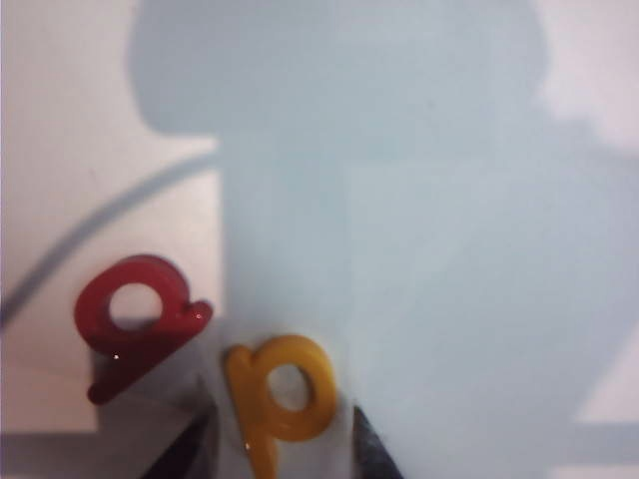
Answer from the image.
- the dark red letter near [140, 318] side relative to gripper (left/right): left
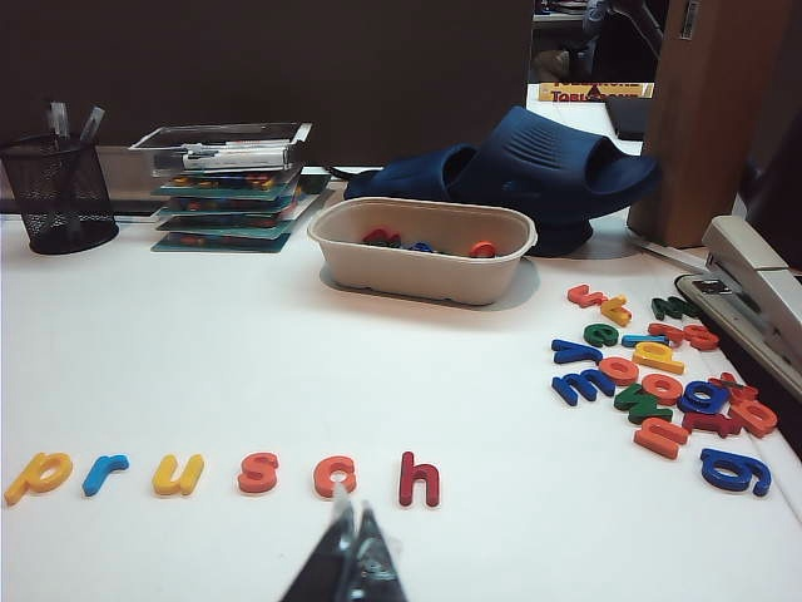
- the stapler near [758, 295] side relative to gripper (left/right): right
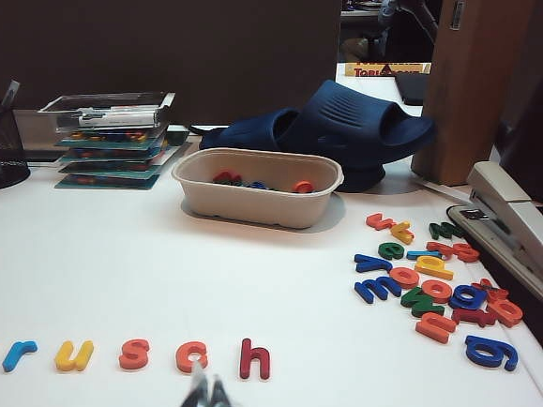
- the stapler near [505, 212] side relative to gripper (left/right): right
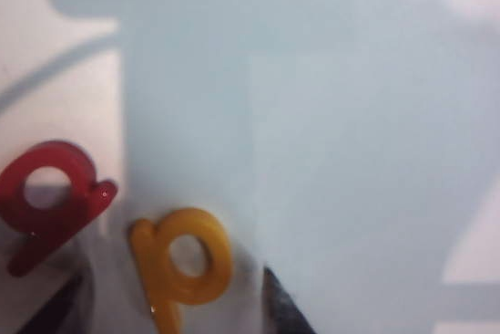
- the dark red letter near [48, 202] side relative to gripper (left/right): left
